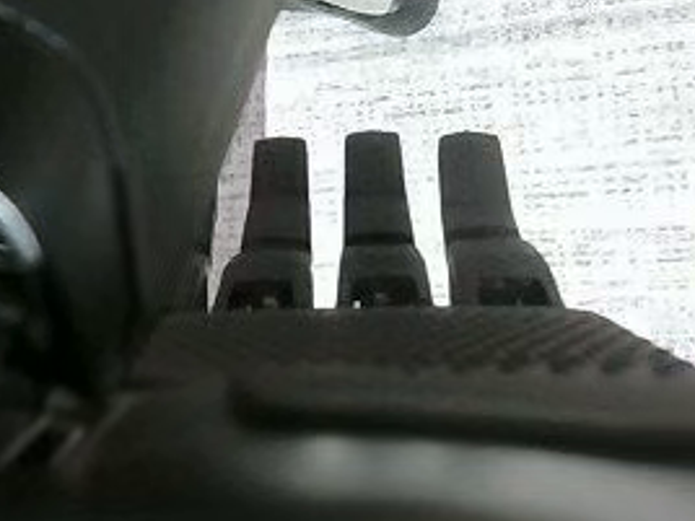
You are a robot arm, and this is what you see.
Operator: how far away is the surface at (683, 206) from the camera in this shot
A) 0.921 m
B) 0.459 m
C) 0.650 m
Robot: C)
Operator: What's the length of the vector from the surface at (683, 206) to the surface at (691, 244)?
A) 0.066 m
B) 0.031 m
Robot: B)
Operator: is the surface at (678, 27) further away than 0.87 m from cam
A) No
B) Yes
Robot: A)
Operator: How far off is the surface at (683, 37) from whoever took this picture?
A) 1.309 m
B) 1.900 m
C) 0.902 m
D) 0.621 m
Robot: D)
